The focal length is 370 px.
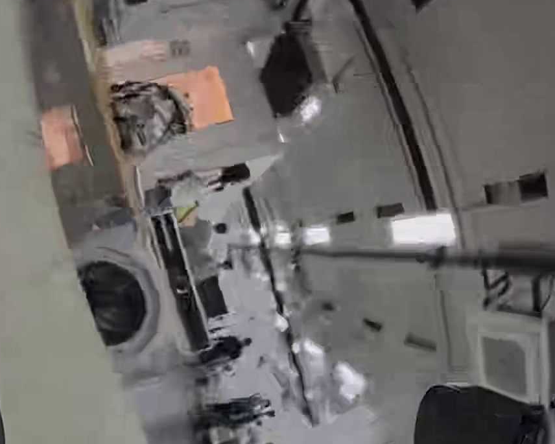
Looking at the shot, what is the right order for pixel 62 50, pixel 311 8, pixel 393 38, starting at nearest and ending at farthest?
1. pixel 62 50
2. pixel 311 8
3. pixel 393 38

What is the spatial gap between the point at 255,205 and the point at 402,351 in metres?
5.194

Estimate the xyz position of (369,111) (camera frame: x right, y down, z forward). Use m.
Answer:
(1.943, -2.224, 7.248)

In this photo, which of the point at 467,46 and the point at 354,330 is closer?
the point at 467,46

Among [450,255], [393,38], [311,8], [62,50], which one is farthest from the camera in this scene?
[393,38]

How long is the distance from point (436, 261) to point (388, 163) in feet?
11.235

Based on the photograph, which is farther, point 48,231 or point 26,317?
point 48,231

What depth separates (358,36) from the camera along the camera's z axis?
665.9cm

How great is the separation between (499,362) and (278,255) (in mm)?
6386

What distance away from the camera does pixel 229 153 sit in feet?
21.188

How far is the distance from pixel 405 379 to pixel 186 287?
7284 millimetres

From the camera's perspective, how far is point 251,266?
348.15 inches

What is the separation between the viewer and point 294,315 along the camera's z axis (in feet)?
30.093

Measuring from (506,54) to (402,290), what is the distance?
17.687 ft

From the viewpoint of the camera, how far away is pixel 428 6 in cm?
483.3

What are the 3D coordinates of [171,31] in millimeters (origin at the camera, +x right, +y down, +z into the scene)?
(-1693, -3239, 5502)

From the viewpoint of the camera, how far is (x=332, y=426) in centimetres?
636.9

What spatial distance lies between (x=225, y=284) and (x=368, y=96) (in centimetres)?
527.1

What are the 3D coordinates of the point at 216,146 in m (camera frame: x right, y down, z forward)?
(-1.077, -1.360, 6.434)

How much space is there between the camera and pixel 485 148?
490.1 centimetres

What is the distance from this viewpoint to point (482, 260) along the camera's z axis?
11.578 feet

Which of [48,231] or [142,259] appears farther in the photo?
[142,259]

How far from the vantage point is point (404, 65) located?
18.477ft
